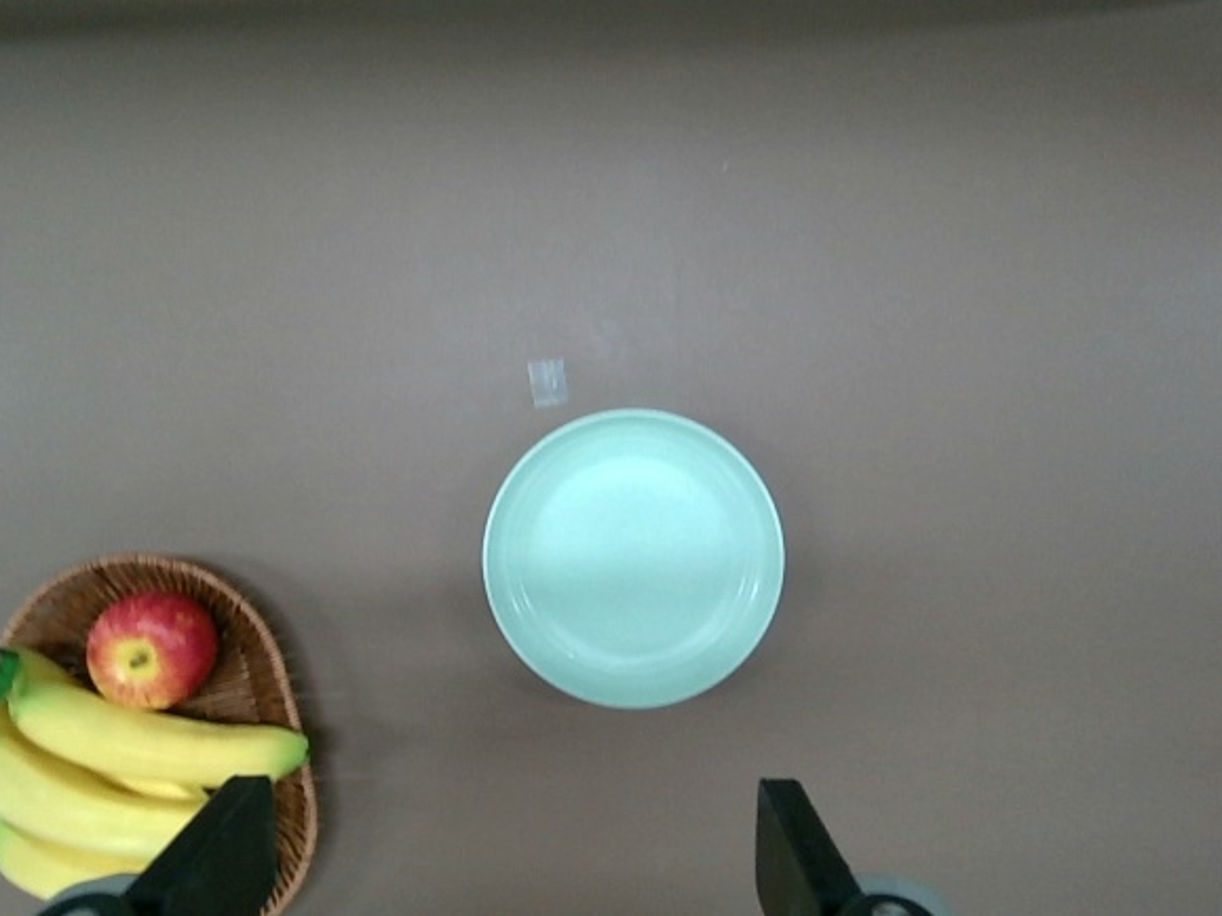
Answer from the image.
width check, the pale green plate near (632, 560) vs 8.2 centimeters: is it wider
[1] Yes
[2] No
[1] Yes
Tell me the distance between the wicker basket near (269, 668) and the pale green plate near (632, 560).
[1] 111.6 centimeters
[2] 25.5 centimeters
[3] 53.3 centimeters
[2] 25.5 centimeters
